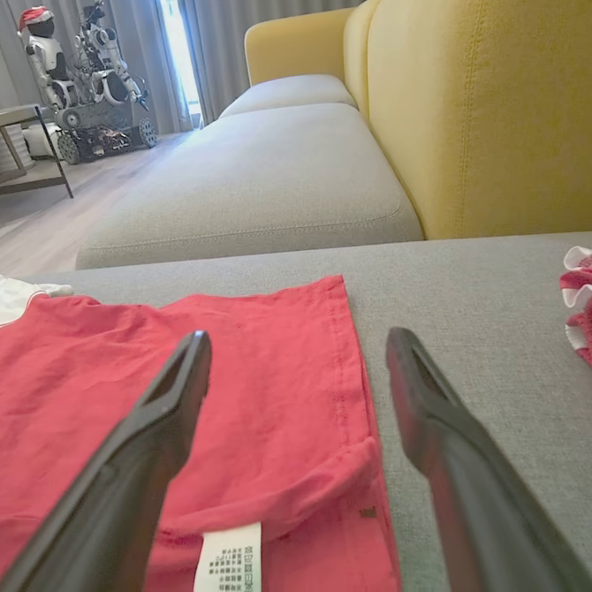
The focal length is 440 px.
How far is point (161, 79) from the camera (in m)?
3.521
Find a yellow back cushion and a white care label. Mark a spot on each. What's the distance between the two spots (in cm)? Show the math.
Yellow back cushion: at (544, 54), depth ≈ 46.8 cm
White care label: at (231, 549), depth ≈ 17.8 cm
Difference across the image ≈ 48.4 cm
Depth difference = 46.8 − 17.8 = 29.0 cm
Distance = √(difference across the image² + depth difference²) = √(48.4² + 29.0²) = 56.4 cm
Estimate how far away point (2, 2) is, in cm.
316.6
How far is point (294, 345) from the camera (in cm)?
31.1
